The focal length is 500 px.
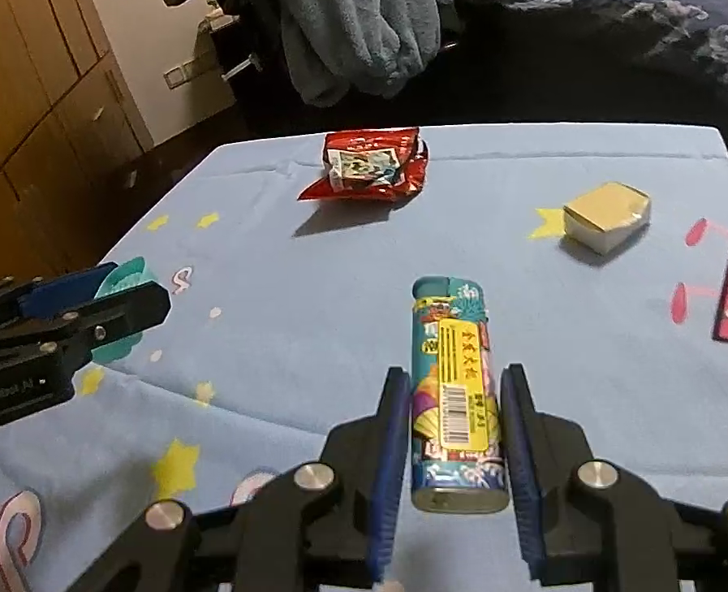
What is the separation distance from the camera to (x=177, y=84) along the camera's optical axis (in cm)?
203.1

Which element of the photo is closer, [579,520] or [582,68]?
[579,520]

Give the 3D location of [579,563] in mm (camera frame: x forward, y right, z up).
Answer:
(63, 31, -42)

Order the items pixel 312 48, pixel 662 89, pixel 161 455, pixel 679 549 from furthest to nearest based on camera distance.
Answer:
pixel 312 48, pixel 662 89, pixel 161 455, pixel 679 549

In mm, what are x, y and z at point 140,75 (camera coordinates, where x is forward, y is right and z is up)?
(1958, -1066, 956)

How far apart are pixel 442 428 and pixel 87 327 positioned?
138mm

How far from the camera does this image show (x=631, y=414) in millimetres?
200

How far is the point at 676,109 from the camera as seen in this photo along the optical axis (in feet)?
1.678

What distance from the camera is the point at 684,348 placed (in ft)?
0.693

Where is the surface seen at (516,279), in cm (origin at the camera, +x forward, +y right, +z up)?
(28.7, 9.0, 0.9)

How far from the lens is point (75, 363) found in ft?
0.511

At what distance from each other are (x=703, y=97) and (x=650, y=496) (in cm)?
59.1

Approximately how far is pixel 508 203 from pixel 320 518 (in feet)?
1.001

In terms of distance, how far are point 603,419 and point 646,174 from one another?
0.693 feet

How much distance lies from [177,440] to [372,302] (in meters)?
0.150

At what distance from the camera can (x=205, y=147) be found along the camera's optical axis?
82.31 inches

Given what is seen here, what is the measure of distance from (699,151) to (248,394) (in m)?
0.373

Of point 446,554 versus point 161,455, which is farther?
point 161,455

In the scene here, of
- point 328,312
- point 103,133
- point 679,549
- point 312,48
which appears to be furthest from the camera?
point 103,133

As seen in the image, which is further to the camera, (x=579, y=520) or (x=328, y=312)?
(x=328, y=312)

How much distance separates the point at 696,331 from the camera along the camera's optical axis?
215mm

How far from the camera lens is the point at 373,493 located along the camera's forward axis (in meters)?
0.081

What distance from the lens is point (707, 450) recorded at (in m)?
0.173
